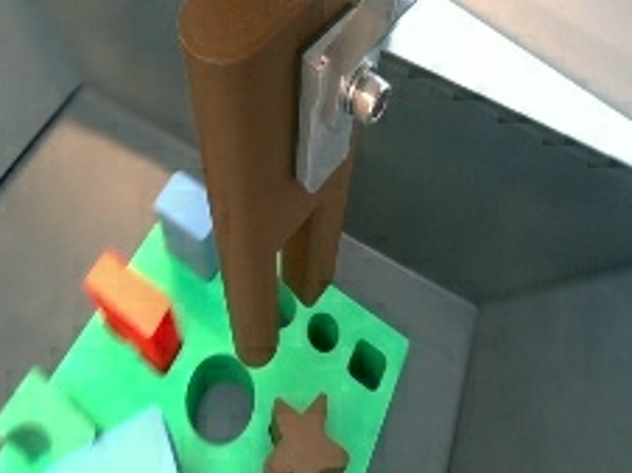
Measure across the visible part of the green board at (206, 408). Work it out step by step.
Actual size: about 23.9 cm
Opposite edges: (66, 361), (368, 464)
Size in pixels = sqrt((368 - 66)^2 + (464 - 361)^2) = 319 px
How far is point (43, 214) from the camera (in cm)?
46.2
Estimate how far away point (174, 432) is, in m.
0.322
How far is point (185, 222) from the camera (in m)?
0.341
